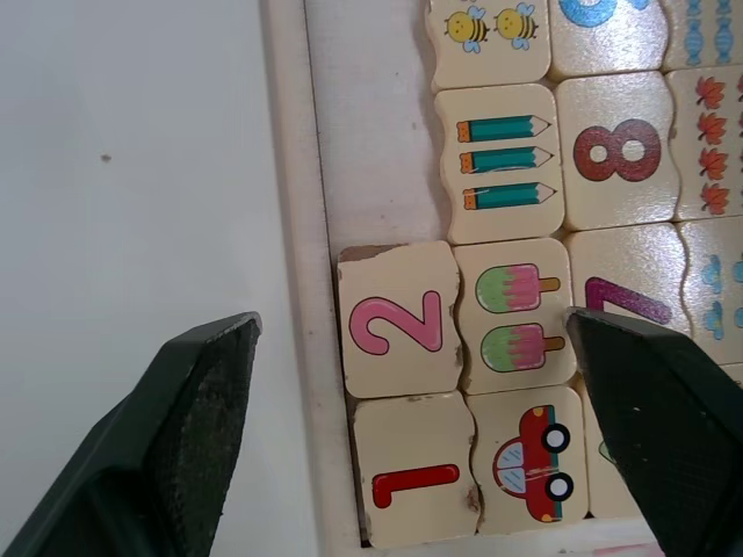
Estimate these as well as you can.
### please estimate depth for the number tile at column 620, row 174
Approximately 10 centimeters.

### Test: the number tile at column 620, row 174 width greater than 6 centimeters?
No.

